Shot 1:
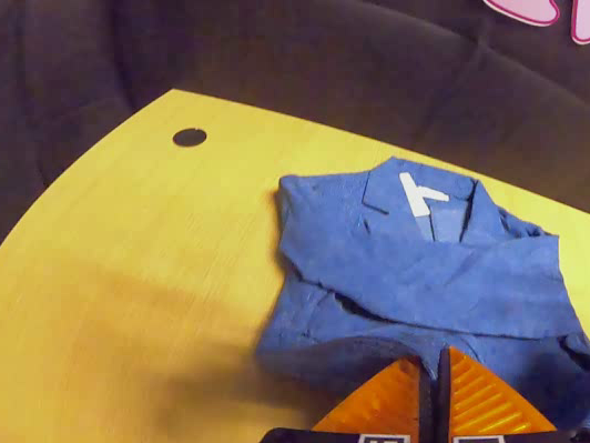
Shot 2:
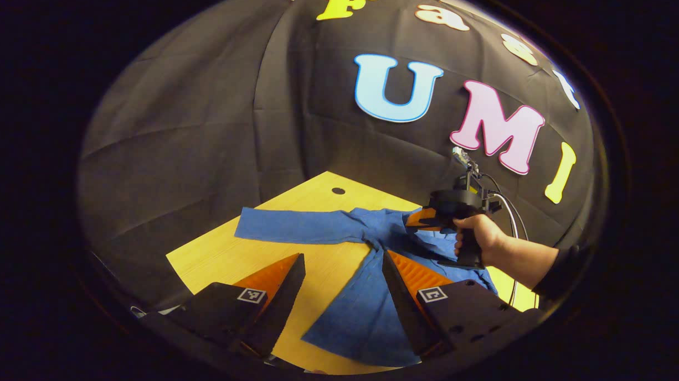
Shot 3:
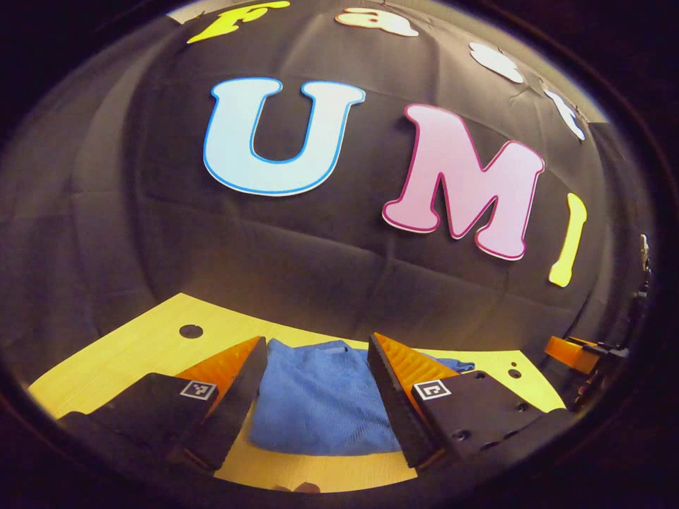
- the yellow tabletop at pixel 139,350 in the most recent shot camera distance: 28.0 centimetres
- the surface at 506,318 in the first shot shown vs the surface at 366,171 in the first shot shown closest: the surface at 506,318 in the first shot shown
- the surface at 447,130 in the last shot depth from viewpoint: 34.9 centimetres
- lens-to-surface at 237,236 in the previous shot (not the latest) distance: 38.7 centimetres
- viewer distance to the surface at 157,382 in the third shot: 5.6 centimetres
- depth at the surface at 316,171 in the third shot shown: 39.5 centimetres
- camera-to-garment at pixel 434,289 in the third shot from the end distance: 36.1 centimetres
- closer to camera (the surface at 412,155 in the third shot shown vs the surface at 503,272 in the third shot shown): the surface at 412,155 in the third shot shown
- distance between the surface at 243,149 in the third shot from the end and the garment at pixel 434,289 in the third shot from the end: 37.1 centimetres
